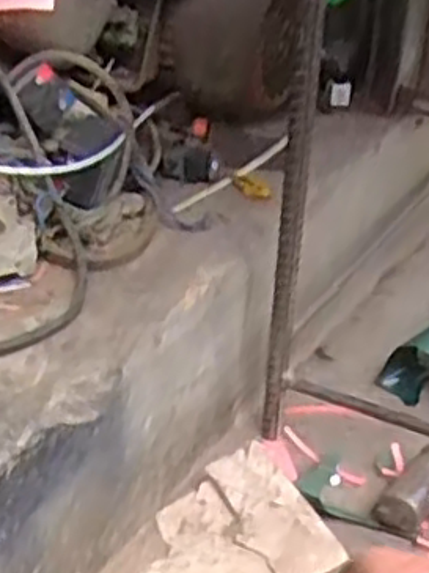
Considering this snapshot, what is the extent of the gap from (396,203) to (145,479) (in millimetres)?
581

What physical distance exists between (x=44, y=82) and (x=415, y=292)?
1.683 ft

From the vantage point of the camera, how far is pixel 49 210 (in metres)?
0.821

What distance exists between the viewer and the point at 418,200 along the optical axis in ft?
4.061

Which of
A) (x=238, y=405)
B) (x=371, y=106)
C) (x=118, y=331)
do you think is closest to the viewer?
(x=118, y=331)

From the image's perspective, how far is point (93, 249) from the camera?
821mm

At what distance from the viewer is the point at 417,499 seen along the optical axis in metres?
0.774

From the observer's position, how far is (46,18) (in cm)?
81.7

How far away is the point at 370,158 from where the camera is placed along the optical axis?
1.139m

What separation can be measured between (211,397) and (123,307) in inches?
5.37

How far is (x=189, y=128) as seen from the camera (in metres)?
1.062

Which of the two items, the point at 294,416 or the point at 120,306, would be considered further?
the point at 294,416

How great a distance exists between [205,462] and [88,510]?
16.5 centimetres

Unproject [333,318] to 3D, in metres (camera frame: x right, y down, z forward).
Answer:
(0.138, 0.039, 1.083)

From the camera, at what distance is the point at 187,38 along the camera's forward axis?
3.416 ft

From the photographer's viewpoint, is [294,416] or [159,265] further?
[294,416]

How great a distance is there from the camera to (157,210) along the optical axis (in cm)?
87.6

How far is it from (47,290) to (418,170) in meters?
0.602

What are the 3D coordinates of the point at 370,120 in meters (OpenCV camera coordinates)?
(0.187, -0.197, 1.164)

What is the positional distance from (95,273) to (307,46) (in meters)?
0.246

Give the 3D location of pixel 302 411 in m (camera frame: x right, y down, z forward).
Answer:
(0.088, 0.126, 0.927)

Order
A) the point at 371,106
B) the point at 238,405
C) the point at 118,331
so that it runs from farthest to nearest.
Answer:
the point at 371,106
the point at 238,405
the point at 118,331

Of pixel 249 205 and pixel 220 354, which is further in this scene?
pixel 249 205
